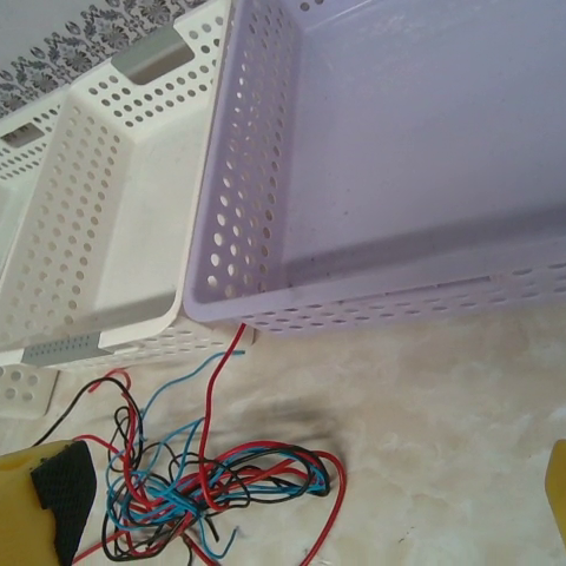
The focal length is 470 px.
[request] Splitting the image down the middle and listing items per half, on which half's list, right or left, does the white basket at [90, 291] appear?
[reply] left
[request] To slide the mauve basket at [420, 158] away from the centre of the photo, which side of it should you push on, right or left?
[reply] left
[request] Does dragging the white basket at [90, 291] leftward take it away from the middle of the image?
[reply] yes
